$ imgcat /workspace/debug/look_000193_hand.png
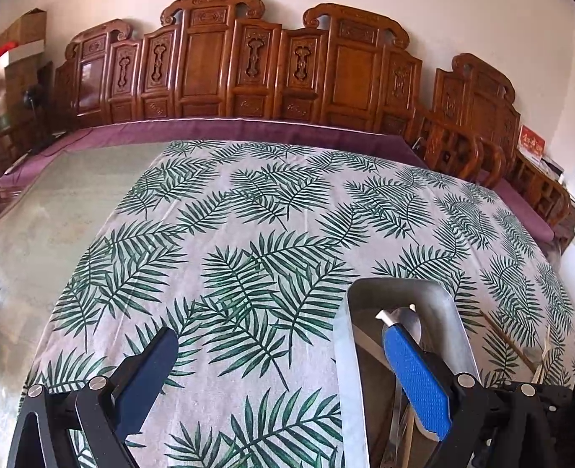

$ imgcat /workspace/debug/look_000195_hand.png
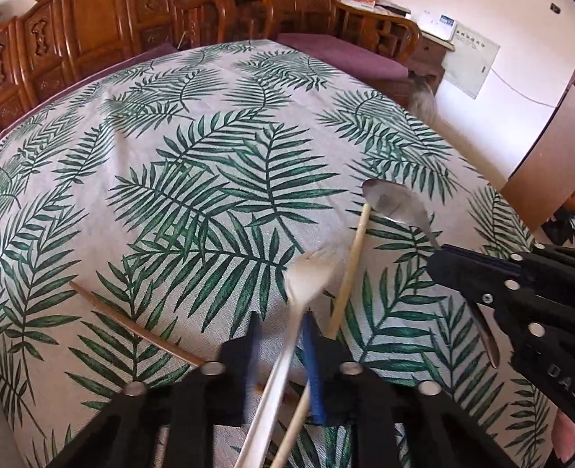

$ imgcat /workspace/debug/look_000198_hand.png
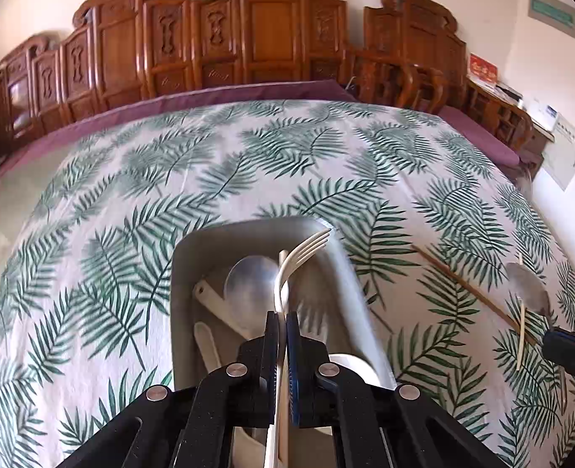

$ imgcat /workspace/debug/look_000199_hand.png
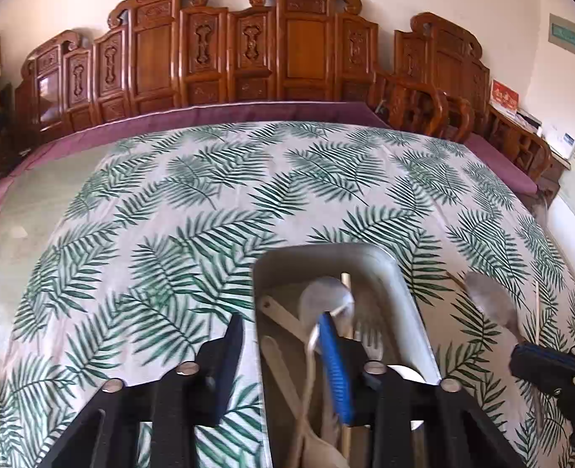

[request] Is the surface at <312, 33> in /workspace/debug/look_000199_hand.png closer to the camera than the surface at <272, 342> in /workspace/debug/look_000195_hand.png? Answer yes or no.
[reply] no
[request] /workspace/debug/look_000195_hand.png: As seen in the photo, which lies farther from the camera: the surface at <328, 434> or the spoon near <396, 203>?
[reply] spoon near <396, 203>
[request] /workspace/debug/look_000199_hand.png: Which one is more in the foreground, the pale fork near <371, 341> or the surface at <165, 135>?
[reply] pale fork near <371, 341>
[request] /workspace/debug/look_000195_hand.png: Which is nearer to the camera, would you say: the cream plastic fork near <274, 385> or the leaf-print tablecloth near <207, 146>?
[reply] cream plastic fork
